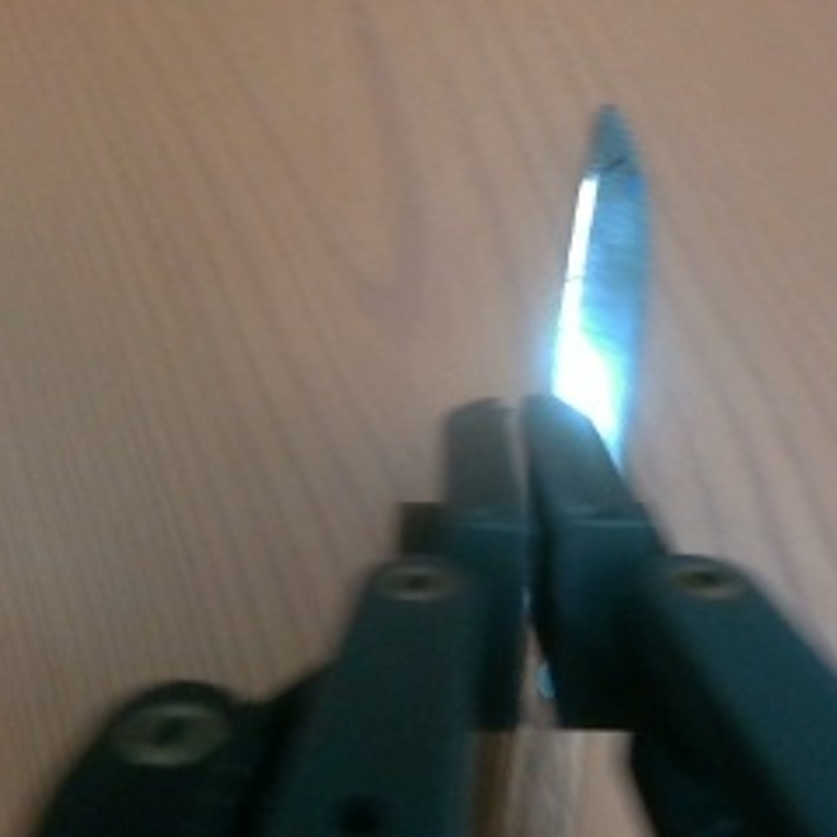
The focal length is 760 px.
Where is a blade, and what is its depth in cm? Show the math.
Location: (601, 298)
Opposite edges: (566, 278), (645, 290)
Apparent span = √((645 − 566)² + (290 − 278)²) = 80 px
Actual span ≈ 1.6 cm
Depth = focal length × actual span / apparent span = 760 × 1.6 / 80 = 15.2 cm
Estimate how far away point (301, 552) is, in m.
0.141
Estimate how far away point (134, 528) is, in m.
0.143
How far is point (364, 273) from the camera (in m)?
0.155
